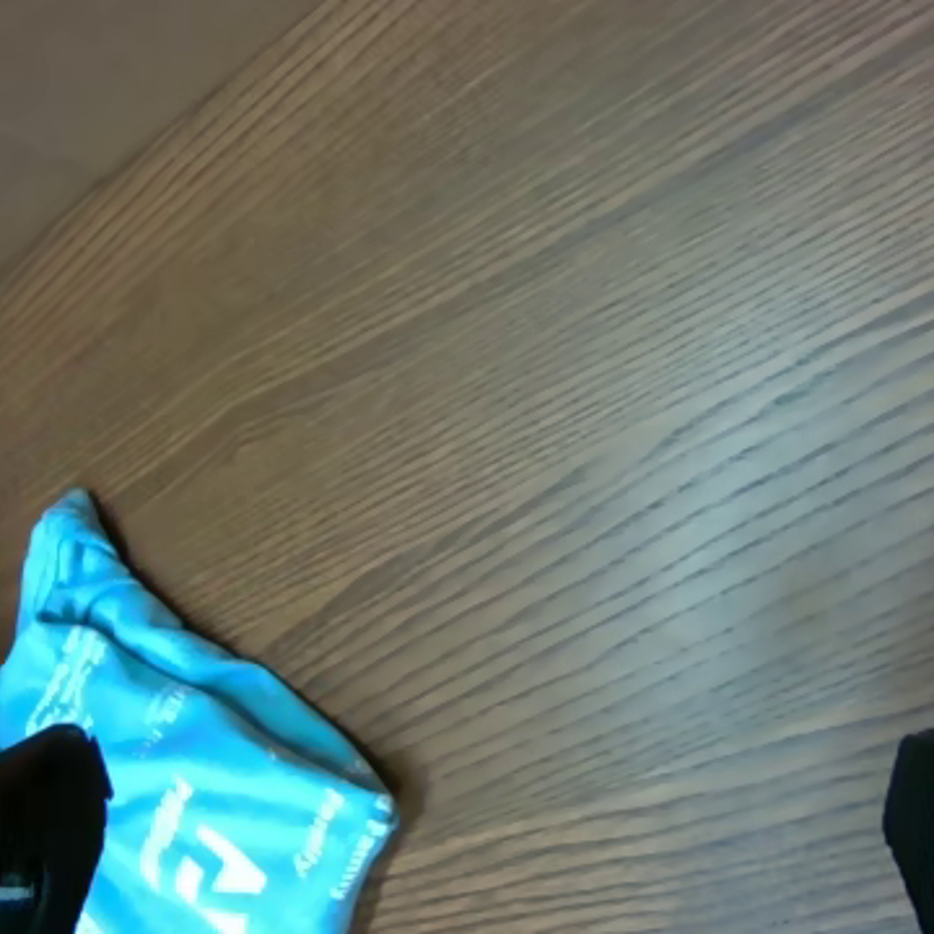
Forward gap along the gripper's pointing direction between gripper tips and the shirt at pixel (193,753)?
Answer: 21.5 centimeters
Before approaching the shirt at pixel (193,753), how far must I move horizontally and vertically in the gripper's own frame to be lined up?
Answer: 13.7 centimeters left; 20.3 centimeters down
